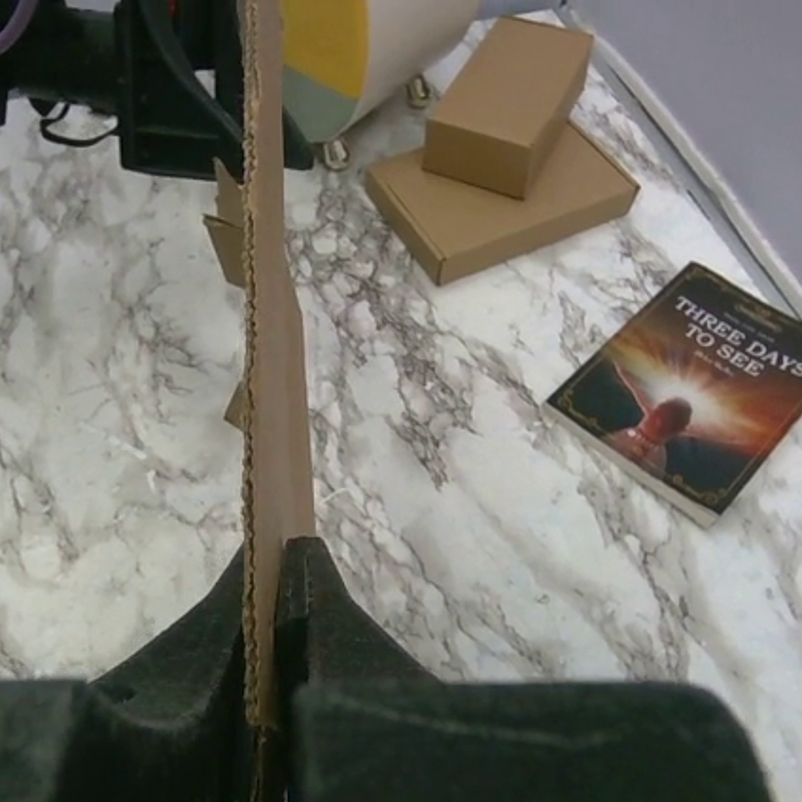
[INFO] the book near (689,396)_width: 14.3 cm
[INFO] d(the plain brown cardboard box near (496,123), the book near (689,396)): 26.8 cm
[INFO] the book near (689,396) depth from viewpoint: 56.0 cm
